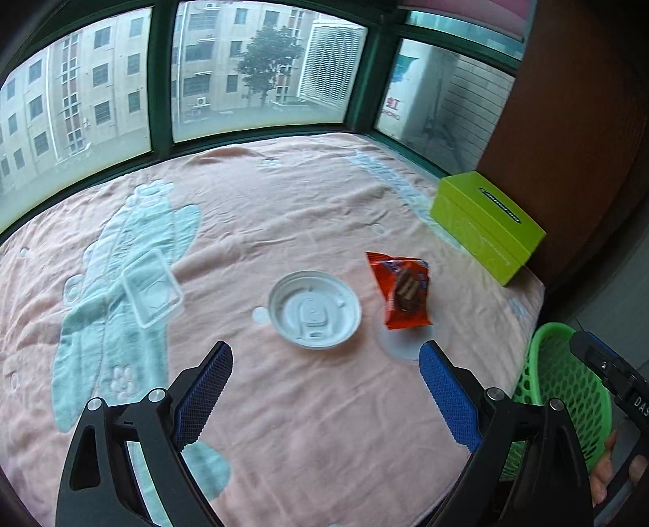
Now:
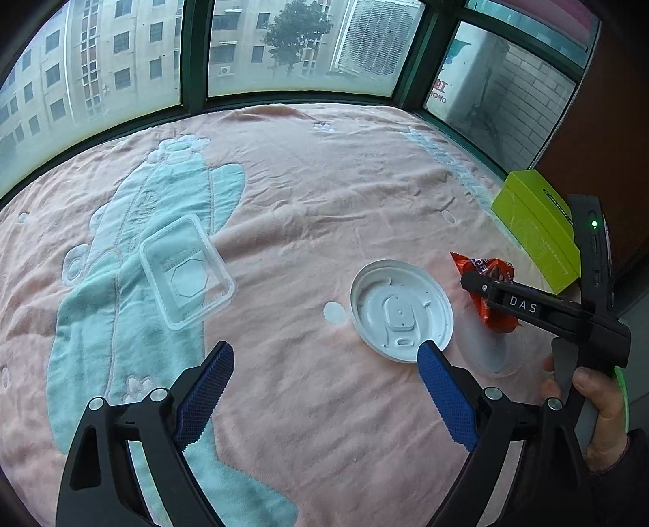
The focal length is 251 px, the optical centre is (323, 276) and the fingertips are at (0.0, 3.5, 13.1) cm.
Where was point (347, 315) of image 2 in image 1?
[268, 316]
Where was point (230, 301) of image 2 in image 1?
[184, 310]
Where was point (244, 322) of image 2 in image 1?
[194, 324]
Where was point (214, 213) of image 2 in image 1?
[176, 247]
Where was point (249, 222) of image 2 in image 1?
[200, 252]
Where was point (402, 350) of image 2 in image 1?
[314, 341]
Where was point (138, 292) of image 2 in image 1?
[122, 307]
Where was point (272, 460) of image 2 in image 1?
[210, 424]
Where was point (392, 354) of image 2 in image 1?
[305, 344]
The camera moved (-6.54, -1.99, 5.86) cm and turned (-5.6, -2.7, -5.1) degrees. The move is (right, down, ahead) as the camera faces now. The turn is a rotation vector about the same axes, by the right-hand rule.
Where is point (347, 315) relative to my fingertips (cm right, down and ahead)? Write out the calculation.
Same point in image 1: (268, 316)
Lens distortion: small
With the camera's turn undone = (268, 316) rotated by (5.6, 2.7, 5.1) degrees = (279, 287)
Shift in x = 279 − 347 = -68 px
Pixels from centre = 279 − 323 = -44 px
Depth = (focal length × move right − pixels from centre × move ahead) / shift = (251 × (-6.54) − (-44) × 5.86) / (-68) = (-1641.54 − (-257.84)) / (-68) = -1383.7 / (-68) = 20.3 cm
Right of the camera = (x − centre x) × depth / focal length = (347 − 323) × 20.3 / 251 = 1.9 cm
Down from the camera = (y − centre y) × depth / focal length = (315 − 276) × 20.3 / 251 = 3.2 cm
From the fingertips = (right, down, depth) − fingertips = (1.9, 3.2, 20.3) − (0.0, 3.5, 13.1) = (1.9, -0.3, 7.2) cm
If I closed now, would that point be between the fingertips? no
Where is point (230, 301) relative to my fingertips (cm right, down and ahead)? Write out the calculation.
Same point in image 1: (184, 310)
Lens distortion: too large to triangulate
Depth by eye ≈ 18.7 cm
Right of the camera ≈ -7.4 cm
Down from the camera ≈ 2.0 cm
From the fingertips = (right, down, depth) − fingertips = (-7.4, 2.0, 18.7) − (0.0, 3.5, 13.1) = (-7.4, -1.5, 5.6) cm
If I closed now, would that point be between the fingertips? no
